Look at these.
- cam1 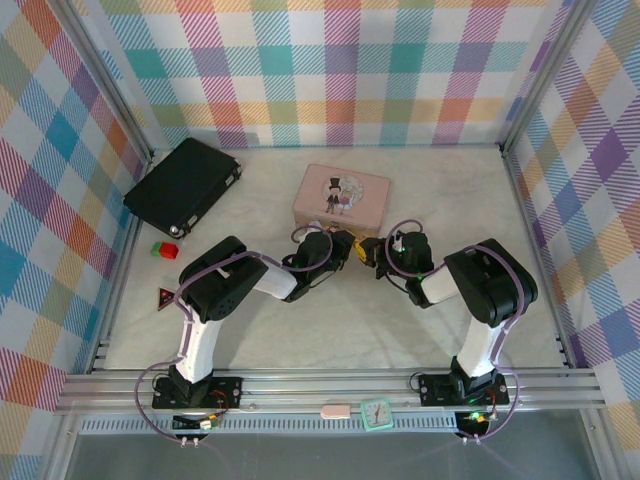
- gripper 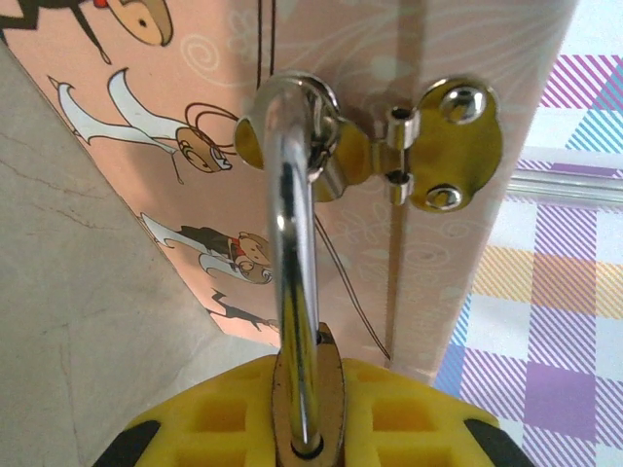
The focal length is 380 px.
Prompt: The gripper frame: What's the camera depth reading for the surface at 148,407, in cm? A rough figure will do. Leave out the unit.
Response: 12

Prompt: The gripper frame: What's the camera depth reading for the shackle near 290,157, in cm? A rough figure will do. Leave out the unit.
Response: 5

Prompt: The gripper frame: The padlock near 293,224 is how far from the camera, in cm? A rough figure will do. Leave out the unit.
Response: 5

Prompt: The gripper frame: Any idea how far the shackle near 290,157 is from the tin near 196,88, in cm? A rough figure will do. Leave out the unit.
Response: 3

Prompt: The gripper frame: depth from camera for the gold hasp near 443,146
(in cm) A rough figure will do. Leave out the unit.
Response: 6

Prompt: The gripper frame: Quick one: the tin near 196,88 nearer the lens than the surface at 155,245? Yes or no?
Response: Yes

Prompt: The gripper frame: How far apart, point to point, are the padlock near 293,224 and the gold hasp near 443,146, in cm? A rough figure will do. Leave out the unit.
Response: 3

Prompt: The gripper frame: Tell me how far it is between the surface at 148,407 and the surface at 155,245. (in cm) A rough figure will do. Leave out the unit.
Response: 5

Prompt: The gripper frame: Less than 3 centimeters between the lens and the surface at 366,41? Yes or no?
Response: No

